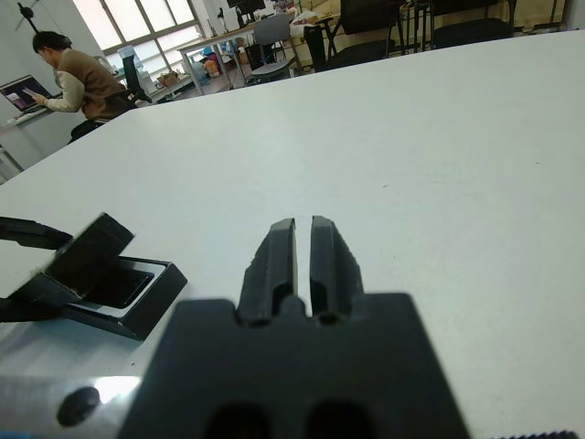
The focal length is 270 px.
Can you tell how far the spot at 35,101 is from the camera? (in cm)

246.6

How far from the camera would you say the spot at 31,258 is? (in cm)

29.4

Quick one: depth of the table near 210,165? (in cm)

36.6

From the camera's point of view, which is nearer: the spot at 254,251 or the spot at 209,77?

spot at 254,251

